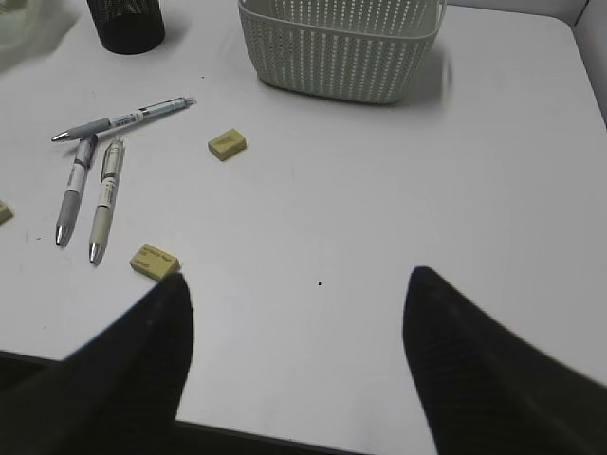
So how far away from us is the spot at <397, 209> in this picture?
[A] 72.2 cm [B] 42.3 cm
[B] 42.3 cm
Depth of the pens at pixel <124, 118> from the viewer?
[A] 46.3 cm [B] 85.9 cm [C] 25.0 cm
[A] 46.3 cm
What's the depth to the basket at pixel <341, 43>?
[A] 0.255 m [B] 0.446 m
[B] 0.446 m
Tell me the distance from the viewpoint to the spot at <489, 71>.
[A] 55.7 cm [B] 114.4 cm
[A] 55.7 cm
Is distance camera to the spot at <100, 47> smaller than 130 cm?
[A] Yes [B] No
[A] Yes
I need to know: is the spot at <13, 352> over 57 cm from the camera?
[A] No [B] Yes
[A] No
